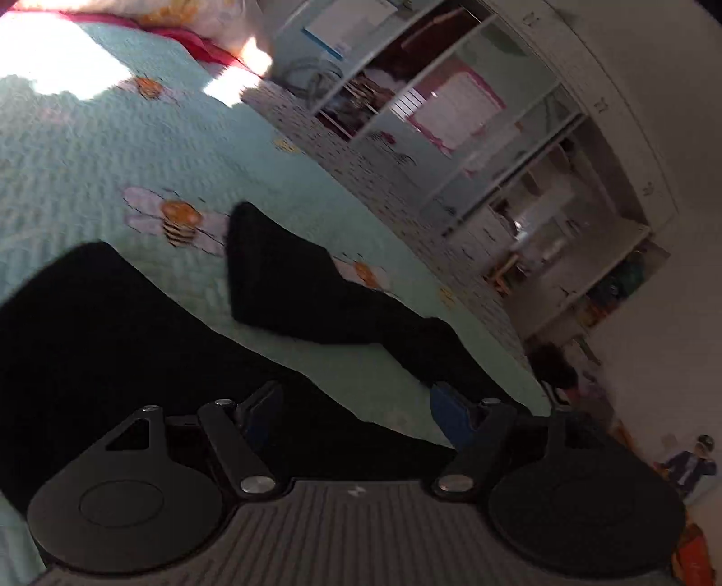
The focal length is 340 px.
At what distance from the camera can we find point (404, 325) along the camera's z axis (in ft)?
1.615

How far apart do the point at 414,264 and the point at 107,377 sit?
772 mm

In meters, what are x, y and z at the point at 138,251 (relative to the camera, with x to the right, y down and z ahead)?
(-0.200, -0.050, 0.258)

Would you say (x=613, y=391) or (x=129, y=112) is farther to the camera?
(x=613, y=391)

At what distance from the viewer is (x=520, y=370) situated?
103.6cm

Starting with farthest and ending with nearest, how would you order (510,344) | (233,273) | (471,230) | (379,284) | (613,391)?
(471,230) → (613,391) → (510,344) → (379,284) → (233,273)

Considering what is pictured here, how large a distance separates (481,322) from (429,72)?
6.075 ft

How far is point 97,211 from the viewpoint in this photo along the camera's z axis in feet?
0.785

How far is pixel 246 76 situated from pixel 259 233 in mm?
1095

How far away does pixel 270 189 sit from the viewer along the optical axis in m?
0.532

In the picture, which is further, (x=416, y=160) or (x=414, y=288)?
(x=416, y=160)

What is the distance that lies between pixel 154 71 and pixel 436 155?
79.92 inches

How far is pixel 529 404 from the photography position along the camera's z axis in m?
0.854

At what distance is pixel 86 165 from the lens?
0.823ft

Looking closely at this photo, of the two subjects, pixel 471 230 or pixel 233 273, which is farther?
pixel 471 230

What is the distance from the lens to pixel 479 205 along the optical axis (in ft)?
7.541

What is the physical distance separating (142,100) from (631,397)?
2.596 meters

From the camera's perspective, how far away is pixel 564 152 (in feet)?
6.769

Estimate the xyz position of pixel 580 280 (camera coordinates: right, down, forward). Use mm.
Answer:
(1890, -222, 2368)

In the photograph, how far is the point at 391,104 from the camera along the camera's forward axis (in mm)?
2016

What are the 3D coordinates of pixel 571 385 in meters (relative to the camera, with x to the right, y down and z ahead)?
(1.364, 0.503, 1.769)

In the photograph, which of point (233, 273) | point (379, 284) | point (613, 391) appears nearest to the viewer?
point (233, 273)

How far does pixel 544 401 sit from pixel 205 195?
1152 millimetres
